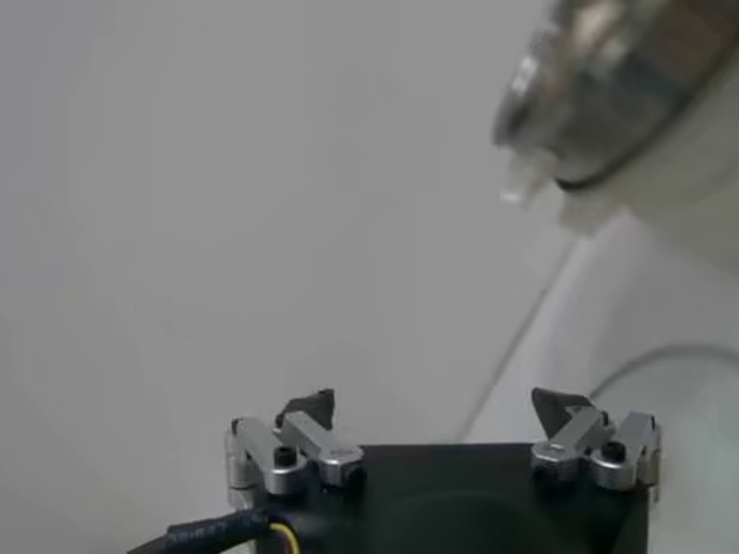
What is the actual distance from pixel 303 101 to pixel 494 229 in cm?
32.5

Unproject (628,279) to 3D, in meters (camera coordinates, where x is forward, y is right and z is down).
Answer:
(0.527, 0.288, 0.002)

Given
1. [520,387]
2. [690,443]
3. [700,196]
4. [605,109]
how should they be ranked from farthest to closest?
[520,387]
[690,443]
[700,196]
[605,109]

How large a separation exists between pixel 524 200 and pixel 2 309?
75.2cm

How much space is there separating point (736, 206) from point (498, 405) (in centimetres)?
44.9

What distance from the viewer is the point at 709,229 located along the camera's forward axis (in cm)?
33.7

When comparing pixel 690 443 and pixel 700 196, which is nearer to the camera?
pixel 700 196

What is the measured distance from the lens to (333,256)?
72.4cm

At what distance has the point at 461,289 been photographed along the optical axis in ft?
2.385

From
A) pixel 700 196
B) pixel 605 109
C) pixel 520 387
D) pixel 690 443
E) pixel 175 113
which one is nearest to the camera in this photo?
pixel 605 109

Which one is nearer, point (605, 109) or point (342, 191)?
point (605, 109)

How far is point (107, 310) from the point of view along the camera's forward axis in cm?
74.3

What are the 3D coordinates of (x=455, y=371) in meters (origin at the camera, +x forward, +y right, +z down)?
(0.743, 0.132, 0.143)

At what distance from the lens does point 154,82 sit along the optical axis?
69.8cm

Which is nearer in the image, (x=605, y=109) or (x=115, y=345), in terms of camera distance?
(x=605, y=109)

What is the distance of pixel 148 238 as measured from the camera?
0.727 m

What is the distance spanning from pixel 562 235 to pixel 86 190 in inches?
26.89

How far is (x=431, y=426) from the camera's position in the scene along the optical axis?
755 millimetres

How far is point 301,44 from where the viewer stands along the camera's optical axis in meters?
0.686

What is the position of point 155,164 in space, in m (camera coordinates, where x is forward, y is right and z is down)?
(0.713, -0.296, -0.156)

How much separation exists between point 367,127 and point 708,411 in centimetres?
53.4

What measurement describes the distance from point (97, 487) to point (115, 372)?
0.186 m

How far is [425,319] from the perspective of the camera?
0.734 meters
